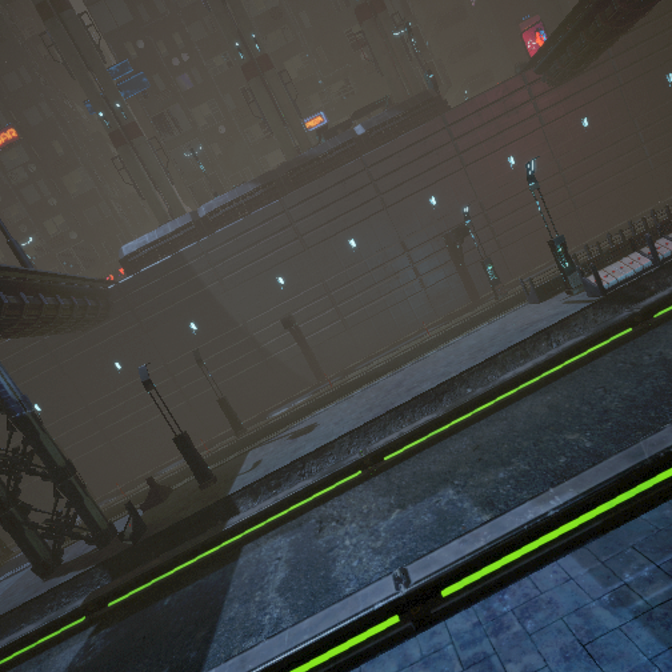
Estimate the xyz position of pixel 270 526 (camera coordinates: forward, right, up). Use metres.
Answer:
(13.22, -2.08, -6.08)

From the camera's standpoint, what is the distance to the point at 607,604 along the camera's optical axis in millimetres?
4342

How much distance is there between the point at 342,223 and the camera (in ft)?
95.9

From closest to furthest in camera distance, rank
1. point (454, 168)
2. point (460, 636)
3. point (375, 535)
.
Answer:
point (460, 636) < point (375, 535) < point (454, 168)

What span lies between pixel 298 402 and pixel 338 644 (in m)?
19.5

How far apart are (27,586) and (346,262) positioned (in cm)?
2358

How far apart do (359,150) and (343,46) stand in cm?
1629

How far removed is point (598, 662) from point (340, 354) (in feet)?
86.0

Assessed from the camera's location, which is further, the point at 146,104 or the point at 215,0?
the point at 146,104

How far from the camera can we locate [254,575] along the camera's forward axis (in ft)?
36.3

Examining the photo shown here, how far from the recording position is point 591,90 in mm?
29332

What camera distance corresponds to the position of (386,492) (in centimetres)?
1177

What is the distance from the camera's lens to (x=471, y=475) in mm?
10382

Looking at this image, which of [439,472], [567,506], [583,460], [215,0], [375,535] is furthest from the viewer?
[215,0]

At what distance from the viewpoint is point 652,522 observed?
507 cm

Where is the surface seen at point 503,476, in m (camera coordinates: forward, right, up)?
(9.62, 3.96, -3.34)

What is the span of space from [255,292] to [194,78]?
73.6 ft

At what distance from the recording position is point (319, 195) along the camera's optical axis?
29147 millimetres

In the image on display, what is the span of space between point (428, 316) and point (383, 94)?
22520 millimetres

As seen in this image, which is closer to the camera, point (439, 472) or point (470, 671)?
point (470, 671)

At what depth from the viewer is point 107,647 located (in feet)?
37.2

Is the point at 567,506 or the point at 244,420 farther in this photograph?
the point at 244,420

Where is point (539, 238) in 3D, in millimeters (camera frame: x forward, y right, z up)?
(29963, 14354, 6765)
